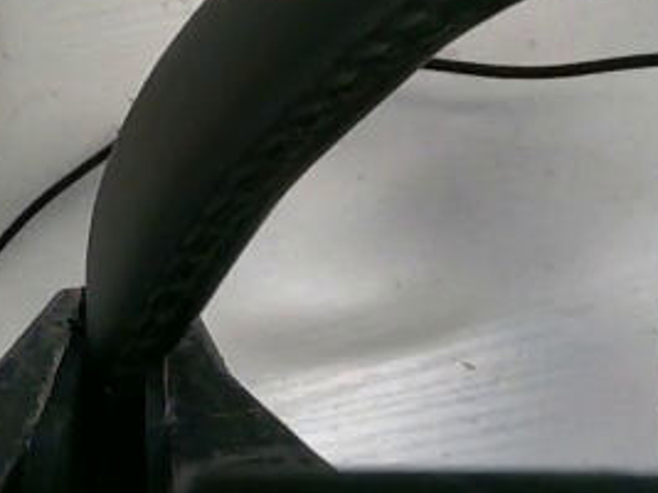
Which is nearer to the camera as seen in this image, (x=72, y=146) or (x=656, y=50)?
(x=72, y=146)

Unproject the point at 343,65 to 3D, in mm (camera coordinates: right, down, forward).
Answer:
(1, -17, 90)

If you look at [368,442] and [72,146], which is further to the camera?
[368,442]

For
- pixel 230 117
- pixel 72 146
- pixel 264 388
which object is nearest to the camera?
pixel 230 117

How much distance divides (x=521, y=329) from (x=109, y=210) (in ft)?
0.71

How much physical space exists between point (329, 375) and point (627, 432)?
0.314 ft

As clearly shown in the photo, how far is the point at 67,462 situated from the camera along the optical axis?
0.289 feet

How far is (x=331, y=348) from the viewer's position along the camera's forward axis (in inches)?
11.92

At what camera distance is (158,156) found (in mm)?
104

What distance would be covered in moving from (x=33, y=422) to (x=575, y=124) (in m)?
0.25

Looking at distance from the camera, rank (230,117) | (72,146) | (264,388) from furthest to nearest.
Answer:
(264,388) → (72,146) → (230,117)

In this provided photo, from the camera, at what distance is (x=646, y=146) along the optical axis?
312 mm

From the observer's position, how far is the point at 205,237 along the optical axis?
98mm

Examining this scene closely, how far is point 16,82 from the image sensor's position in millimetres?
275

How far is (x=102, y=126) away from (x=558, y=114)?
0.14 m

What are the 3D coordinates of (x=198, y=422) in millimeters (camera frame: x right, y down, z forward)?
(-12, 17, 91)

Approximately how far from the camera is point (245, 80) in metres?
0.10

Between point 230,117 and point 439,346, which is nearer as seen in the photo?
point 230,117

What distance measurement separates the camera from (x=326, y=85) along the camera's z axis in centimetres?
9.1

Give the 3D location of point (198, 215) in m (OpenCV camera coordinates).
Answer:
(-0.013, -0.003, 0.098)

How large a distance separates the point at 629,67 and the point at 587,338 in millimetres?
84

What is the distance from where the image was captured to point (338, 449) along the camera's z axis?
0.31 meters
